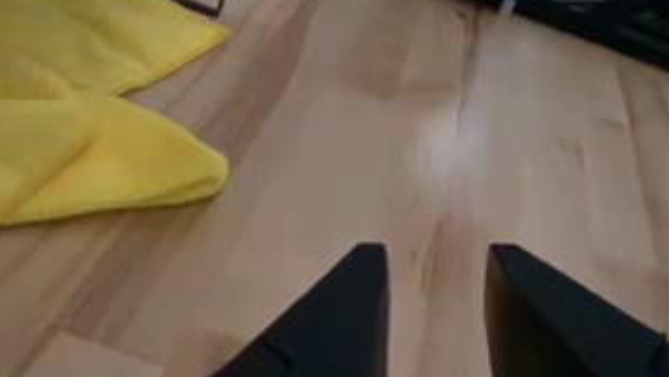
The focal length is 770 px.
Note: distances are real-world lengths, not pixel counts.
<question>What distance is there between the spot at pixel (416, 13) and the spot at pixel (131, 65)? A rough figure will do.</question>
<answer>29 cm</answer>
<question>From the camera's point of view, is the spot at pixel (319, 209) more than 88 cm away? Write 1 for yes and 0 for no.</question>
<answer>0</answer>
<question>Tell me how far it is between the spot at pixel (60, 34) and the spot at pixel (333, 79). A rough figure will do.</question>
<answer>17 cm</answer>
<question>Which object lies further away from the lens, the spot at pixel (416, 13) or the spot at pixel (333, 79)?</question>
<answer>the spot at pixel (416, 13)</answer>
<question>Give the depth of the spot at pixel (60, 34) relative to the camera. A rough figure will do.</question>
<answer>44 cm</answer>
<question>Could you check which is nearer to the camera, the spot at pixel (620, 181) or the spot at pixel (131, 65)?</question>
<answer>the spot at pixel (131, 65)</answer>
